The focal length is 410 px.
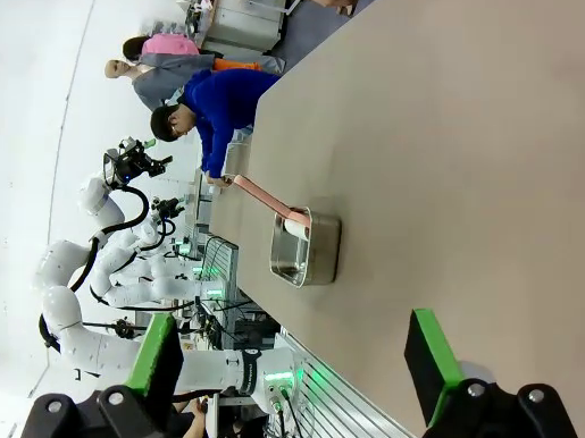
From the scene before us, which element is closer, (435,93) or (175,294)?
(435,93)

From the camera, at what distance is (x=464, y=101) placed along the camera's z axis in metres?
0.40

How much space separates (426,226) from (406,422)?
0.754ft

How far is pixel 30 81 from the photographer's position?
4.11 m

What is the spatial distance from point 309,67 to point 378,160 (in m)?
0.41

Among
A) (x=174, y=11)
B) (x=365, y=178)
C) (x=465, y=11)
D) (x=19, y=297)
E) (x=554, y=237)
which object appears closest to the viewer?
(x=554, y=237)

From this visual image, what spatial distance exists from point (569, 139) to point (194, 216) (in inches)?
172.99

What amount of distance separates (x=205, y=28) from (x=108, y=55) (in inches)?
53.94

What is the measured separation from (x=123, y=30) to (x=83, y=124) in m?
1.32

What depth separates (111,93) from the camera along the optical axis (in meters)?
4.48

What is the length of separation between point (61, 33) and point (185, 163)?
7.870 feet

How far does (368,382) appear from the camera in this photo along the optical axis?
0.51m

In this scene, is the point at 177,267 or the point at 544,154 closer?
the point at 544,154

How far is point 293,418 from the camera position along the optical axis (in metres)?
1.03

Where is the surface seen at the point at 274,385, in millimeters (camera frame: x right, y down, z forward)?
(-50, 451, 1057)

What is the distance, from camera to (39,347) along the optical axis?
4.07 m

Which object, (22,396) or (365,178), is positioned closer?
(365,178)

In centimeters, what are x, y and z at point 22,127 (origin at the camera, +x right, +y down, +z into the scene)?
(-321.3, -107.4, 407.5)

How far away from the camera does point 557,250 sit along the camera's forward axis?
11.07 inches

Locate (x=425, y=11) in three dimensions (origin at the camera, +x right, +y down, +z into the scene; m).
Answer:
(0.173, -0.271, 0.472)

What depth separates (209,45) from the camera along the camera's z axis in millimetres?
4516

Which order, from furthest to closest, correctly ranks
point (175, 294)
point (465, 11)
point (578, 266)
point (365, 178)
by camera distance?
point (175, 294) → point (365, 178) → point (465, 11) → point (578, 266)

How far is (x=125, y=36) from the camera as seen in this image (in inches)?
178.86
